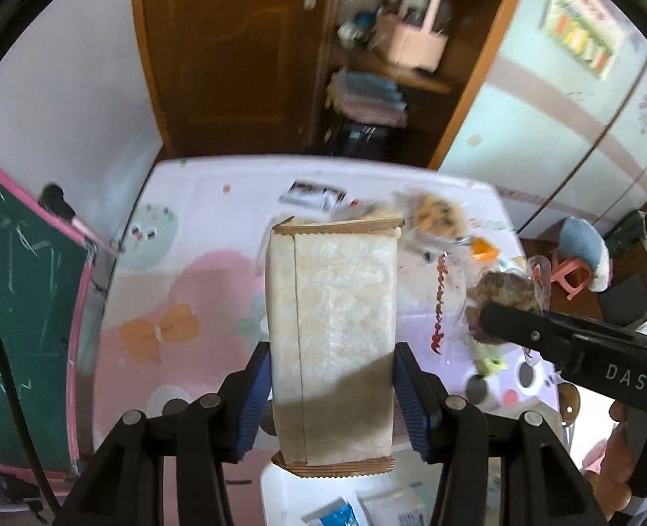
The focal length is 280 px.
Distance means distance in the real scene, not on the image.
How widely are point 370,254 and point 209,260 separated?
10.73 inches

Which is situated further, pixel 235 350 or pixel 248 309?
pixel 248 309

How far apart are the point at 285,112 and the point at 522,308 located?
4.631 ft

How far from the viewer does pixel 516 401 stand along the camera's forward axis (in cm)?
27.1

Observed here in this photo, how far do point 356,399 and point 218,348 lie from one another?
21.8cm

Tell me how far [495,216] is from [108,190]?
1.298 metres

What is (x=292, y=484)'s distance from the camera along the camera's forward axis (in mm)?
210

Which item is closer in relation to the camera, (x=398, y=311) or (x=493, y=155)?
(x=398, y=311)

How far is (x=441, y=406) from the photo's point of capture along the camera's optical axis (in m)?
0.069

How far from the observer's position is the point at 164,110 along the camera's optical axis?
112.6cm

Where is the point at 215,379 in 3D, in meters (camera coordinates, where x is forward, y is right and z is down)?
(0.260, -0.117, 0.123)

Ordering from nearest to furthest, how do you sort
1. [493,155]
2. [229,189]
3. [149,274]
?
[149,274] → [229,189] → [493,155]

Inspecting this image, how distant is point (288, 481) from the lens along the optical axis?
0.694ft

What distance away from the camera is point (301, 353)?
109mm

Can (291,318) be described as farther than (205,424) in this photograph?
Yes

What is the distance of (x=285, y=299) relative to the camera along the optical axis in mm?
110

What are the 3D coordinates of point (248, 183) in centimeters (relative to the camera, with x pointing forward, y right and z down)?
(40.0, -11.5, -12.3)

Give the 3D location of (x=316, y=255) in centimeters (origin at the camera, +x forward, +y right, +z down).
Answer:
(11.1, -0.3, -0.3)

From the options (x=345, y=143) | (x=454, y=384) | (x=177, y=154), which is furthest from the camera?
(x=177, y=154)

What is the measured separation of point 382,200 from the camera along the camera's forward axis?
1.347ft

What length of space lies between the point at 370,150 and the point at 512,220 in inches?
33.01

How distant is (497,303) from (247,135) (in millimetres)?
1495

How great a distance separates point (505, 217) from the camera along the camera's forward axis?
44.1 centimetres
